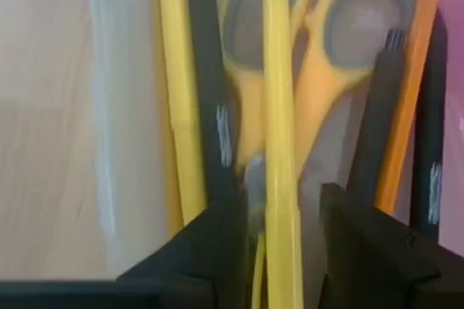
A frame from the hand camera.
> From the fingertips, how far forward (along the gripper axis) is the orange pen at (408, 108)? No need to be exact. Answer in a sentence.
The fingertips would draw level with the orange pen at (408, 108) after a forward move of 37mm.
> From the fingertips, how far forward (along the gripper axis) is the yellow pencil at (279, 156)? No need to be exact. Answer in a sentence.
The fingertips would draw level with the yellow pencil at (279, 156) after a forward move of 24mm.
> If I want the fingers aimed exactly at the orange pen at (408, 108), how do I shift them without going forward? No need to be exact. Answer in a sentence.
The end effector points straight at the orange pen at (408, 108) after shifting 45mm right and 19mm up.
> How far up or down in the gripper frame must the TCP shift to be aligned with the yellow pencil at (279, 156)? No need to be exact. Answer in a sentence.
From the hand camera's perspective, the yellow pencil at (279, 156) is offset from the gripper centerline by 6mm up.
